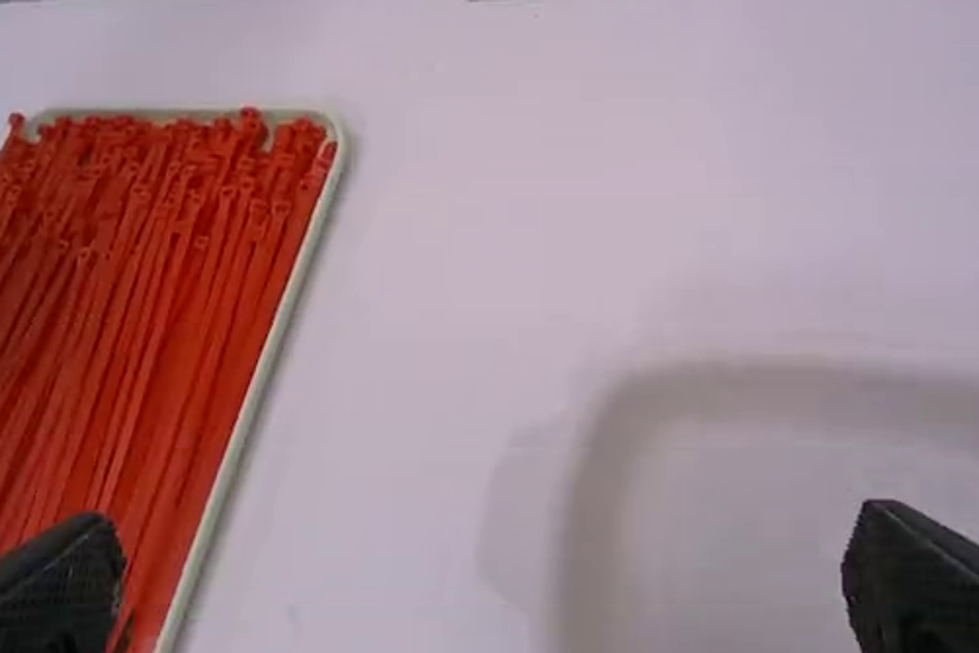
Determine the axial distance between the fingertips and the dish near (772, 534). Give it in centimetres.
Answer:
About 13.8 cm
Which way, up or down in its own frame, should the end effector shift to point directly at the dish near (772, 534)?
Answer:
Down
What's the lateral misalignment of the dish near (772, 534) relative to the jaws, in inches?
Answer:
Right: 4.1 in
